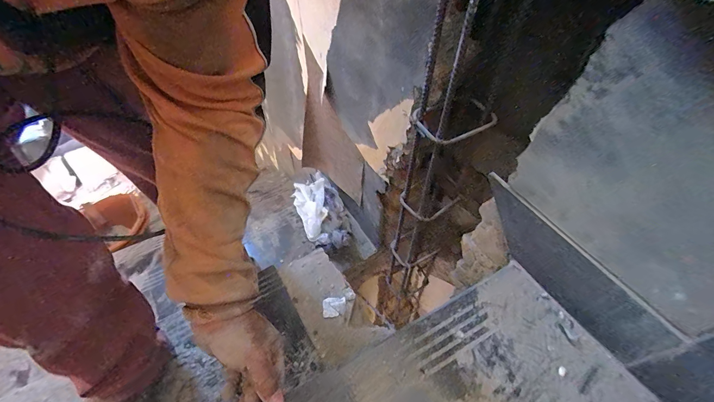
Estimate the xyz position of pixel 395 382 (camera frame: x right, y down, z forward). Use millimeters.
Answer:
(45, 210, 369)

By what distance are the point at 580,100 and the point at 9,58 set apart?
0.491 meters

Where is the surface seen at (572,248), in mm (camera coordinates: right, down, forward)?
(254, 56, 374)

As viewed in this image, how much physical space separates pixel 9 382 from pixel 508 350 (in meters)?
1.011

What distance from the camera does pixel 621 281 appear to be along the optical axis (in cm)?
34.0

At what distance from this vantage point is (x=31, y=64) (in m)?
0.270

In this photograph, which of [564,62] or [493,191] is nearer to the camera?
[564,62]

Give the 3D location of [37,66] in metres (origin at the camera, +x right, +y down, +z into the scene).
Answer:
(-0.276, -0.117, 0.275)

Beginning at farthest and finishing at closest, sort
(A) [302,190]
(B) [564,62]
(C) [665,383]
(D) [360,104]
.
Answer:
(A) [302,190]
(D) [360,104]
(C) [665,383]
(B) [564,62]

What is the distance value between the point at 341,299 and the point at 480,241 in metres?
0.289

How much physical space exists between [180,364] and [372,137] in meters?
0.554

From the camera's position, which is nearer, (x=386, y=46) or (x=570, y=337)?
(x=570, y=337)

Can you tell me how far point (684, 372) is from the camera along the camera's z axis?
31.8 cm

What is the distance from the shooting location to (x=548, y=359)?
1.239ft

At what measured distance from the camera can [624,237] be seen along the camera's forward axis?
1.082 feet

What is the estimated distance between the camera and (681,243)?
29.0 centimetres

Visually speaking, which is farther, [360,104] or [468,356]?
[360,104]

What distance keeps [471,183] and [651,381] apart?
11.82 inches

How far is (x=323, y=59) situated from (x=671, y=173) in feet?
2.062

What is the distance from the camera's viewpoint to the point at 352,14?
1.825 ft

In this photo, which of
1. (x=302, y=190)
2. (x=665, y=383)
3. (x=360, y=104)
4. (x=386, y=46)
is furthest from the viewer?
(x=302, y=190)

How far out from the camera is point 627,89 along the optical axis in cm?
25.7

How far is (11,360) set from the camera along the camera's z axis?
2.335 ft
